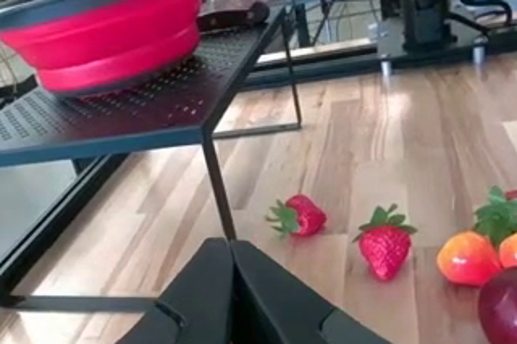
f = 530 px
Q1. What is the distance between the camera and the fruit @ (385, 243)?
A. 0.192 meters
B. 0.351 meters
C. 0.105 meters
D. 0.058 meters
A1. B.

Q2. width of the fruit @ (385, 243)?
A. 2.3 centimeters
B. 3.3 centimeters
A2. B.

